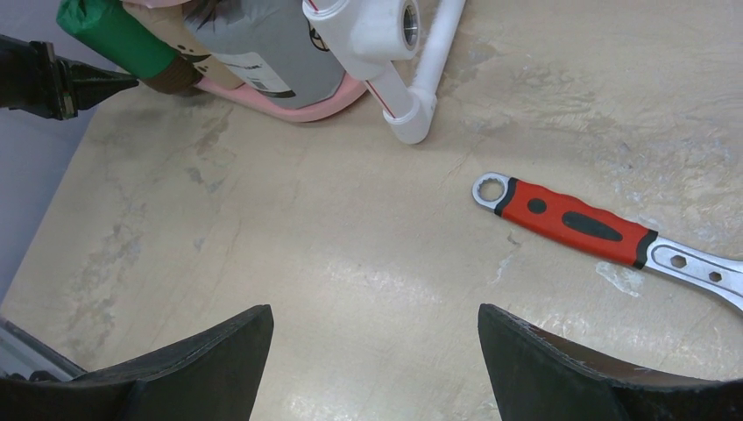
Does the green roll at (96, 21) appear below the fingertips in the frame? No.
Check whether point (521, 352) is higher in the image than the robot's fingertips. No.
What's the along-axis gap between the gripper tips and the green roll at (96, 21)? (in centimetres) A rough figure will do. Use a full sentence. Along the tool axis, the green roll at (96, 21) sits beyond the tool tip by 33 centimetres.
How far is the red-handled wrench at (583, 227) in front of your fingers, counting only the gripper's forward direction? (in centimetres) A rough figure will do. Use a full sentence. The approach-axis offset between the TCP and the red-handled wrench at (583, 227) is 11 centimetres.
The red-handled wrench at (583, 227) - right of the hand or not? yes
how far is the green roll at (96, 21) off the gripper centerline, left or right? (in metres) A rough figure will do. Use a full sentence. To line the gripper up with the green roll at (96, 21), it needs to move 0.28 metres to the left.
